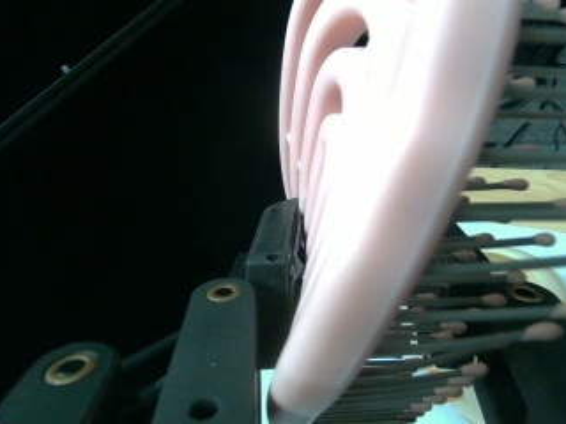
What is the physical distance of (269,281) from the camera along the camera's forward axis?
0.261 ft

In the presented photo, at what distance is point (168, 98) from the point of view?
3.477 ft

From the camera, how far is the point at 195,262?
3.800 feet

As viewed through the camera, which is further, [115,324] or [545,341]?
[115,324]

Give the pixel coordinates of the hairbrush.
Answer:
[381,177]

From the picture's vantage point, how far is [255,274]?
0.263 ft

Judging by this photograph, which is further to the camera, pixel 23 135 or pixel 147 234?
pixel 147 234

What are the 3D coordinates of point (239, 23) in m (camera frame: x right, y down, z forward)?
(-0.124, -0.548, 1.125)

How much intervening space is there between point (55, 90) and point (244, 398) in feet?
3.543

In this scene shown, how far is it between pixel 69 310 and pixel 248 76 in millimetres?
807

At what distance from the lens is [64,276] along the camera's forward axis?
101.3cm

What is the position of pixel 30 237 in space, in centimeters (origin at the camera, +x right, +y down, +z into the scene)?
(-60.1, 6.1, 96.4)

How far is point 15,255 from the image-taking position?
955 millimetres

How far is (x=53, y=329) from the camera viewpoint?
1022mm

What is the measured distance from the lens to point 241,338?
2.46 inches

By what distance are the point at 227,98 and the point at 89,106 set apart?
14.12 inches

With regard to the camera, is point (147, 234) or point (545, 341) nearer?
point (545, 341)

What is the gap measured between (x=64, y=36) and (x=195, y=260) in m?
0.653
